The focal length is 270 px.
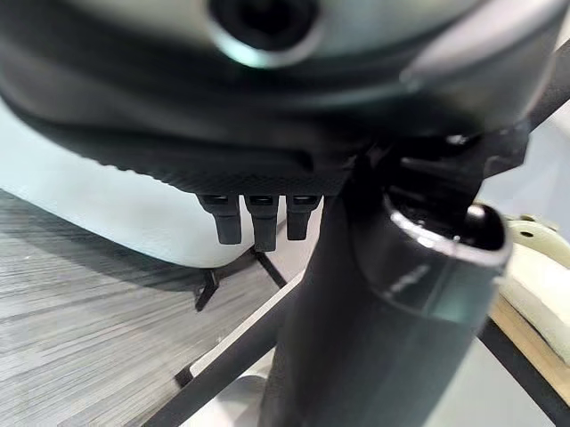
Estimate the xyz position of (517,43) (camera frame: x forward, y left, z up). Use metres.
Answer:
(0.042, -0.034, 0.028)

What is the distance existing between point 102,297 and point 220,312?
314 millimetres

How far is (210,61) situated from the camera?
4.5cm

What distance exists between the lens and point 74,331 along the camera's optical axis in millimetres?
546

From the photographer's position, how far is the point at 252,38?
0.141 ft

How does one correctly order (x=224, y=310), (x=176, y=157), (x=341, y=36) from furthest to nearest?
(x=224, y=310), (x=176, y=157), (x=341, y=36)

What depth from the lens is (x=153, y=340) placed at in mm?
646

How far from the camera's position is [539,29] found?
0.04 m

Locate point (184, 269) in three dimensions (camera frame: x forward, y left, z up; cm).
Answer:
(83.9, 34.8, -14.3)

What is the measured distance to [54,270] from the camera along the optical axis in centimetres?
58.8

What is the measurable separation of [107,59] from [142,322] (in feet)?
2.45

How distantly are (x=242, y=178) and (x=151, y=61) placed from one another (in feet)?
0.14

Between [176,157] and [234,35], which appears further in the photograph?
[176,157]

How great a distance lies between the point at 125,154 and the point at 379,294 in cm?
6.3

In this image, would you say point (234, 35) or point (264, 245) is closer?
point (234, 35)

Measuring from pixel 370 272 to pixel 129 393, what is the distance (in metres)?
0.69

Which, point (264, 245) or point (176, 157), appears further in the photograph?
point (264, 245)

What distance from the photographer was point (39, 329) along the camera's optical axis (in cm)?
50.8

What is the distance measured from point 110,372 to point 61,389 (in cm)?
8.0

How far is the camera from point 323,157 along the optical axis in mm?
62

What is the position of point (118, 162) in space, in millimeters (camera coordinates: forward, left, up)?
(64, 42, 14)

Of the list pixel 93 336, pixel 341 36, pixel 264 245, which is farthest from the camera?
pixel 93 336

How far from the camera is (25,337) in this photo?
48.7 cm
